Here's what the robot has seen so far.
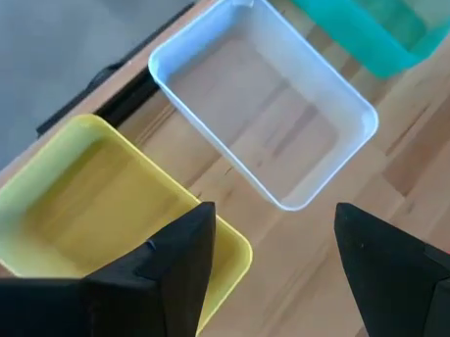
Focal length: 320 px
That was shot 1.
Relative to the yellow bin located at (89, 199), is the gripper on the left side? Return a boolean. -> false
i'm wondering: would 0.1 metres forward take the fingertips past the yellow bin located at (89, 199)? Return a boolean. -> false
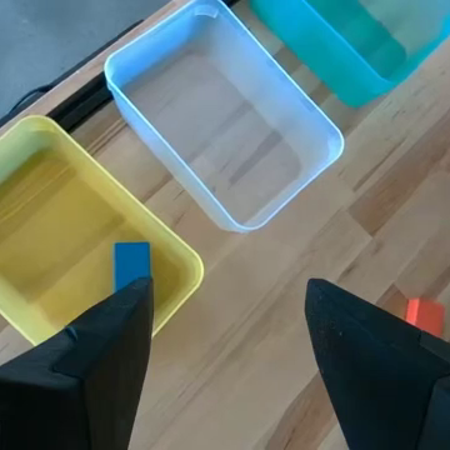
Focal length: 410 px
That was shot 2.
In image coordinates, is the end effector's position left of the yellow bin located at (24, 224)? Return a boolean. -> false
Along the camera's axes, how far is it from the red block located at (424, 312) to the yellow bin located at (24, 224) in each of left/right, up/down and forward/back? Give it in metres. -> left by 0.365 metres / up by 0.082 metres / back by 0.027 metres
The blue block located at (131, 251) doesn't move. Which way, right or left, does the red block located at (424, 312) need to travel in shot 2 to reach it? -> left
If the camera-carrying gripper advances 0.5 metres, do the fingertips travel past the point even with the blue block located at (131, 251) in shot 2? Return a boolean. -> true
